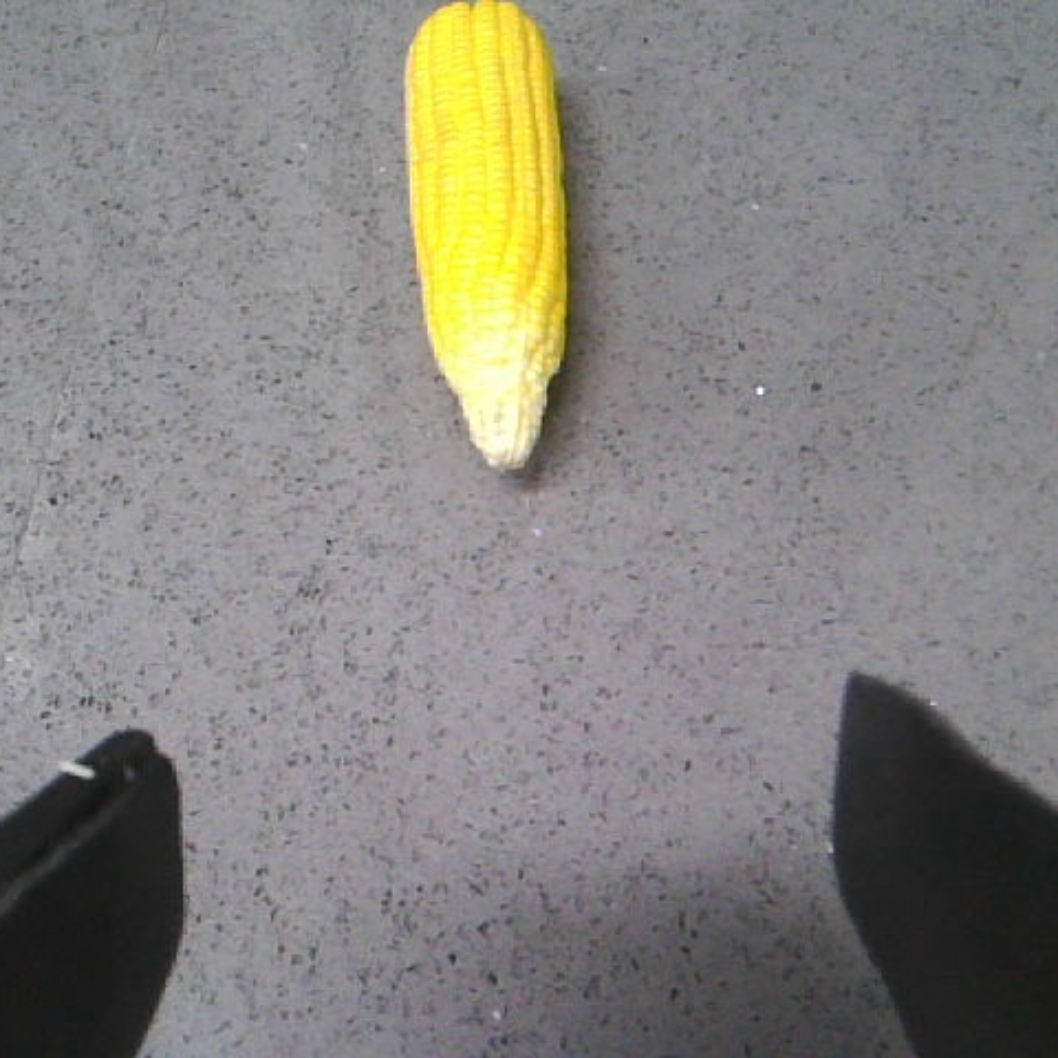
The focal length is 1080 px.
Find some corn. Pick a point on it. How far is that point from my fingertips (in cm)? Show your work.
Where the fingertips would meet: at (521, 801), depth: about 11.7 cm
Corn: at (483, 111), depth: about 34.3 cm
Forward = object depth - fingertip depth = 34.3 - 11.7 = 22.6 cm
Right of the fingertips: about -0.6 cm
Down from the fingertips: about -15.5 cm
Distance = sqrt(forward^2 + right^2 + down^2) = sqrt(22.6^2 + (-0.6)^2 + (-15.5)^2) = 27.4 cm
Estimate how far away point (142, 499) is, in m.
0.32
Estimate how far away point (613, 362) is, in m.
0.35
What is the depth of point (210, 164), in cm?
39.8
